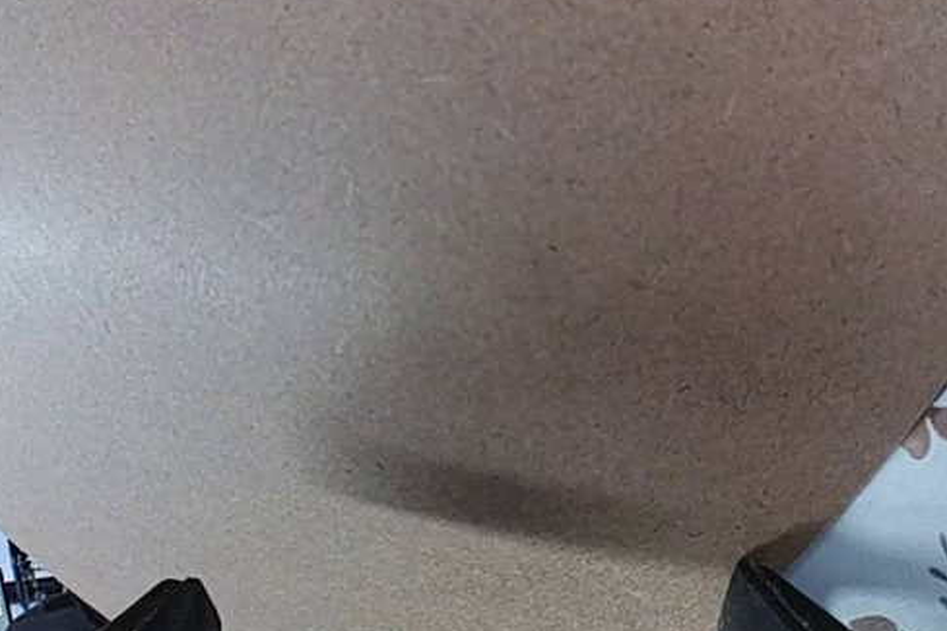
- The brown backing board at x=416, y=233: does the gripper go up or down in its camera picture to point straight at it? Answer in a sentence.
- Move up in the image.
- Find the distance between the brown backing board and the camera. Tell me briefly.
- 3.6 in or so.
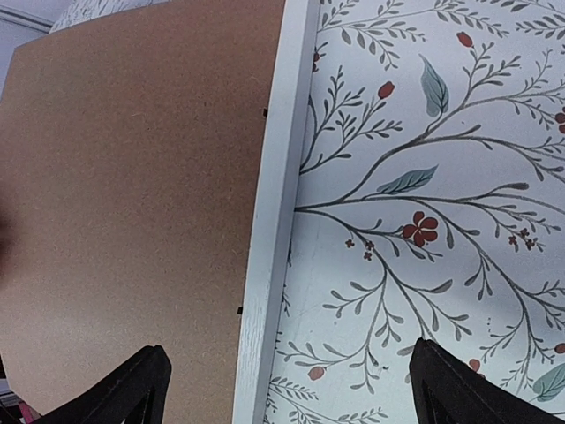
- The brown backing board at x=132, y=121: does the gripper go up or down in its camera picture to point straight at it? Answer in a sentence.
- Move up in the image.
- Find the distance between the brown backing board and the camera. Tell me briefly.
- 7.1 in or so.
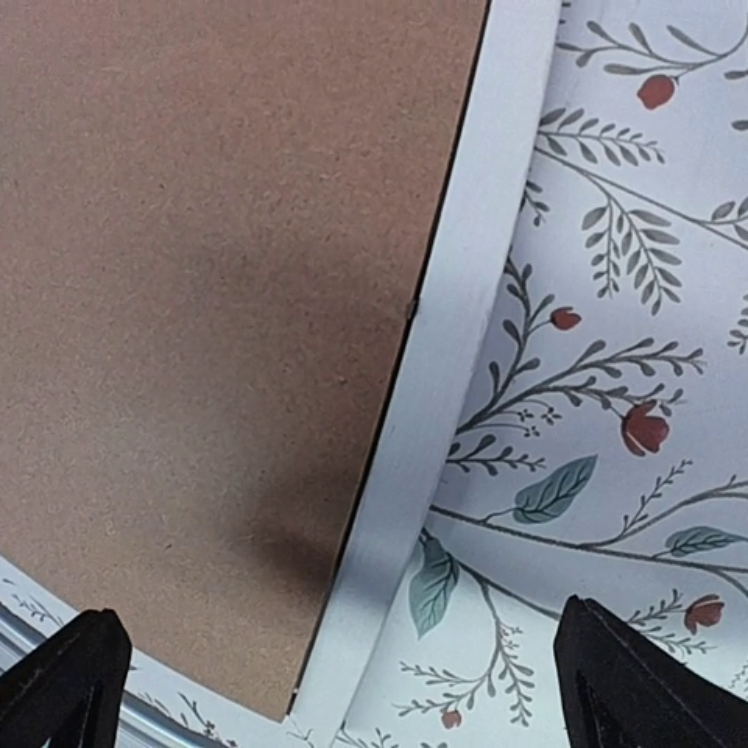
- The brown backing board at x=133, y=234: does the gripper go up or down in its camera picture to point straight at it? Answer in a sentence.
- Move up in the image.
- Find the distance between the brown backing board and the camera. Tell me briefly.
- 5.1 in or so.
